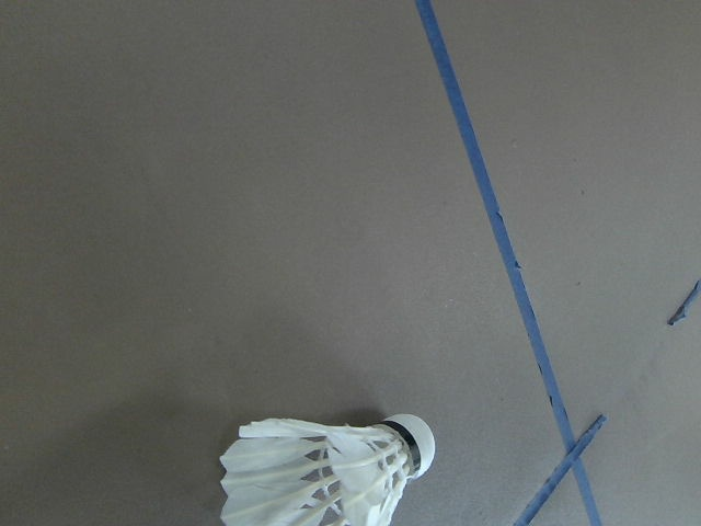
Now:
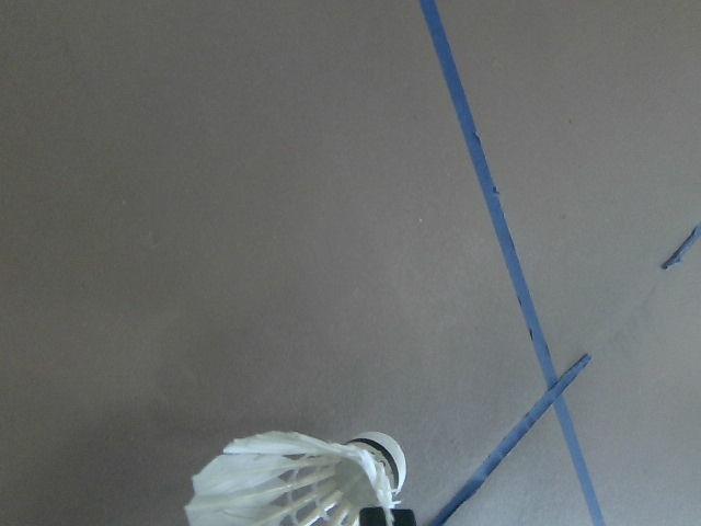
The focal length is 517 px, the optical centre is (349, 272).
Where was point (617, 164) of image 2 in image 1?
[625, 230]
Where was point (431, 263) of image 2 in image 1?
[459, 340]
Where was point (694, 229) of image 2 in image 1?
[696, 284]
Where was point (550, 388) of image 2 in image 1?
[568, 452]
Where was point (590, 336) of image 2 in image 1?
[605, 398]
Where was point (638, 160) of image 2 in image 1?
[643, 224]
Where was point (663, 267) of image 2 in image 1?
[669, 324]
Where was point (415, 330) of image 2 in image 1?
[446, 407]
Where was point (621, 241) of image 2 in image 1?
[631, 303]
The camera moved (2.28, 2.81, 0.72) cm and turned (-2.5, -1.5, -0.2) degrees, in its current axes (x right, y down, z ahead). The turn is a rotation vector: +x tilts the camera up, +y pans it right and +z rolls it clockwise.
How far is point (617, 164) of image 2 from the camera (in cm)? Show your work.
Match in image 1: (625, 230)
Lens distortion: small
Corrected for the turn = (625, 230) rotated by (2.5, 1.5, 0.2) degrees = (644, 207)
Shift in y = 207 − 164 = 43 px
Pixels from centre = 207 − 272 = -65 px
Depth = (focal length × move down − pixels from centre × move ahead) / shift = (517 × 2.81 − (-65) × 0.72) / 43 = (1452.77 − (-46.8)) / 43 = 1499.57 / 43 = 34.9 cm
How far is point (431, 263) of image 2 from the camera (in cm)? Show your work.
Match in image 1: (459, 340)
Lens distortion: small
Corrected for the turn = (459, 340) rotated by (2.5, 1.5, 0.2) degrees = (472, 318)
Shift in y = 318 − 263 = 55 px
Pixels from centre = 318 − 272 = 46 px
Depth = (focal length × move down − pixels from centre × move ahead) / shift = (517 × 2.81 − 46 × 0.72) / 55 = (1452.77 − 33.12) / 55 = 1419.65 / 55 = 25.8 cm
